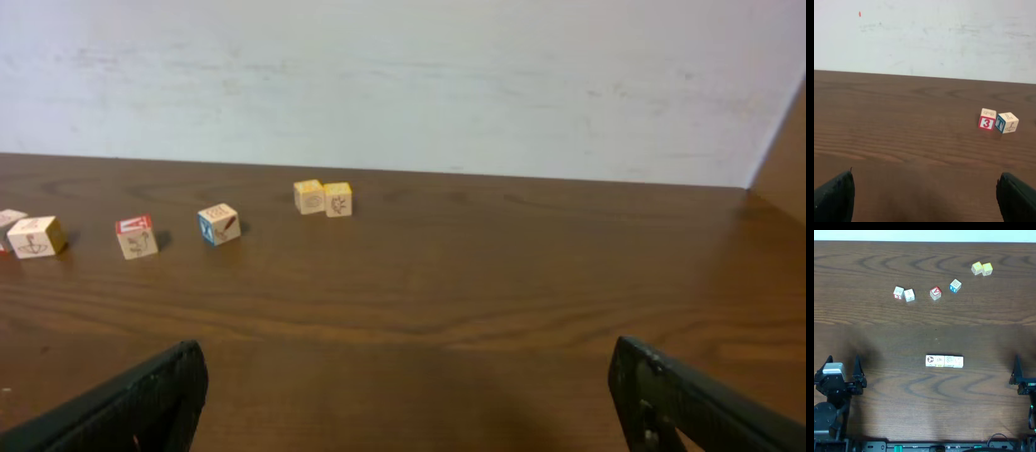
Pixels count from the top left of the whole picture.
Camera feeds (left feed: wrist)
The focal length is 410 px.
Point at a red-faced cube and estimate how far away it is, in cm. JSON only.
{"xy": [136, 236], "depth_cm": 38.8}
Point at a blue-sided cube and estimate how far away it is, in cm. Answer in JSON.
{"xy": [219, 225], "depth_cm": 41.2}
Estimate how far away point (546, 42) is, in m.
0.517
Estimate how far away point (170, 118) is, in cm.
57.2
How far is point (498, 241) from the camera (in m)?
0.451
